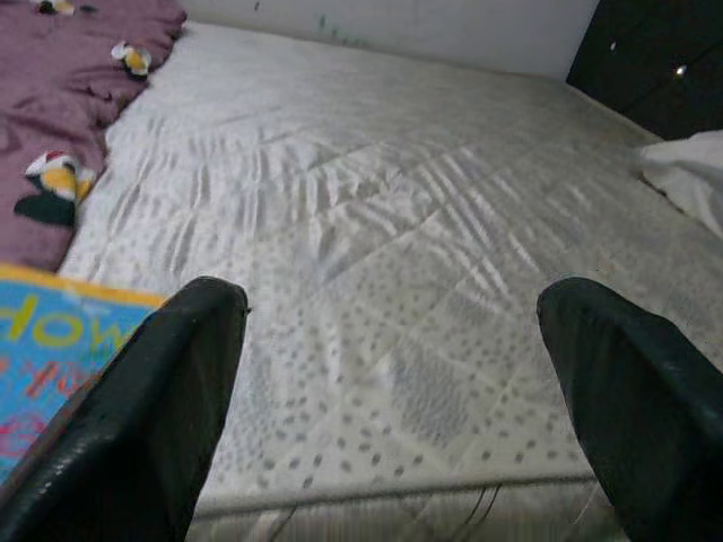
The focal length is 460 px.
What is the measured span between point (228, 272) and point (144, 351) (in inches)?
15.60

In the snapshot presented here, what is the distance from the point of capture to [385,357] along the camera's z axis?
397 mm

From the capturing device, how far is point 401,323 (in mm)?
436

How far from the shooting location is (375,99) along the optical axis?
3.203 feet

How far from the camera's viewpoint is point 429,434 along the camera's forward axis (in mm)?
344

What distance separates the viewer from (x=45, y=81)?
0.662 m

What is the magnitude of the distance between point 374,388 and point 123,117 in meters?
0.576

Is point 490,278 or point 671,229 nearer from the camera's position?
point 490,278

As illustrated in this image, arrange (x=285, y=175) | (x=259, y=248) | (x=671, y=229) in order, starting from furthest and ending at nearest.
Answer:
(x=671, y=229), (x=285, y=175), (x=259, y=248)

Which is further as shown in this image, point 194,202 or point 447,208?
point 447,208

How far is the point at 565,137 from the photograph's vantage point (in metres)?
1.043

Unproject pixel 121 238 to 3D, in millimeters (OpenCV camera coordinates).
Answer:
(-241, -28, 461)

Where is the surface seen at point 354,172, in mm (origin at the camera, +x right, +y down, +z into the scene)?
(-12, -139, 680)

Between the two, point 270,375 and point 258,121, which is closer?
point 270,375

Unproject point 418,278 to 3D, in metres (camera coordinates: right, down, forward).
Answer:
(0.061, 0.013, 0.497)

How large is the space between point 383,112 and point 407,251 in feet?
1.593

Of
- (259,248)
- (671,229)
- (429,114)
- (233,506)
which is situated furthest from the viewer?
(429,114)

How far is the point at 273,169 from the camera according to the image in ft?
2.097

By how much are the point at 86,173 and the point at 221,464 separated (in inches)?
15.24

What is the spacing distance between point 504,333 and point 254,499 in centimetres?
27.6

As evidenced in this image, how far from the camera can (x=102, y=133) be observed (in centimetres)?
58.5

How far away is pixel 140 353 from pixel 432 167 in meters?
0.718

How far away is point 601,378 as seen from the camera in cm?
7.9
